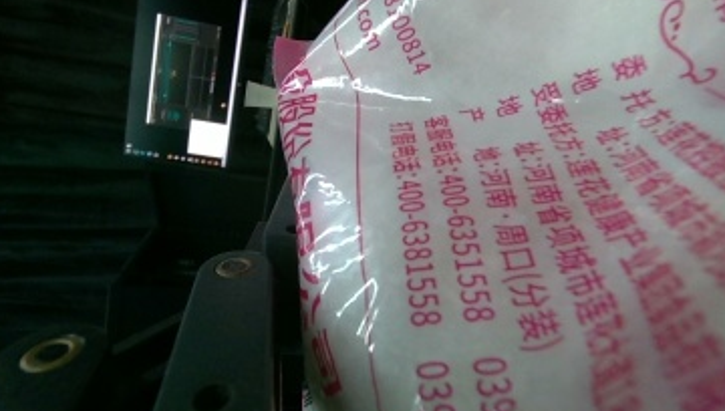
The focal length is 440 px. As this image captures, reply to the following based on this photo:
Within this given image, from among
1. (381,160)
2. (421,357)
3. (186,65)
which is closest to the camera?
(421,357)

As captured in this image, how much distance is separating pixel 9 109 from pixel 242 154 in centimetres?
115.6

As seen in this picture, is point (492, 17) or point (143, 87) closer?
point (492, 17)

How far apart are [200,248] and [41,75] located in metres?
1.071

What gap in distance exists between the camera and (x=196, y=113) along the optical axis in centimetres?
174.6

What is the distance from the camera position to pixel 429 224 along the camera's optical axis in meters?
0.074

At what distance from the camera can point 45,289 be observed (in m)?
2.161

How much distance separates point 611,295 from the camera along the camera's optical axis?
0.210ft

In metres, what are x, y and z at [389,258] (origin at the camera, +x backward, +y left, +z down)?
(-0.072, -0.004, 0.009)

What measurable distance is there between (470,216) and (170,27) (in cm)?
190.6

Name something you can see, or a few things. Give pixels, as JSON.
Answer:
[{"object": "bag", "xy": [564, 190]}]

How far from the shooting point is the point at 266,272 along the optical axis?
7.7 centimetres

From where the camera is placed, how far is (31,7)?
1923 mm

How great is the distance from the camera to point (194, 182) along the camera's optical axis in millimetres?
1932

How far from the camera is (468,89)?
3.79 inches

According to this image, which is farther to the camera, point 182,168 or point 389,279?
point 182,168

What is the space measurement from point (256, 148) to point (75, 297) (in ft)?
4.139

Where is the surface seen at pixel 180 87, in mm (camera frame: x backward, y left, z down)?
(-1722, 718, -465)
